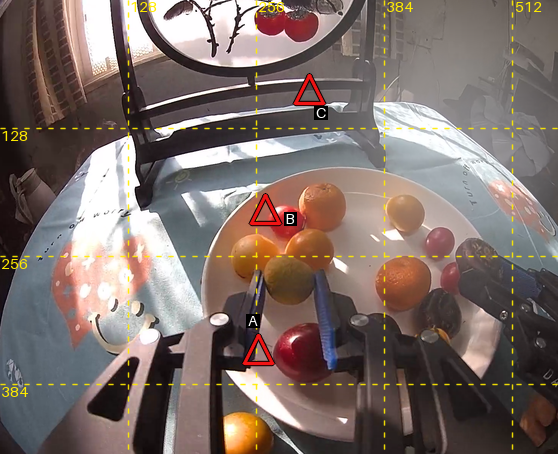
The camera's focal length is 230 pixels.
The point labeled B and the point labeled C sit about 19.1 centimetres from each other.
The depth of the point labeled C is 28.4 centimetres.
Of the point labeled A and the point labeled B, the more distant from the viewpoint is the point labeled B.
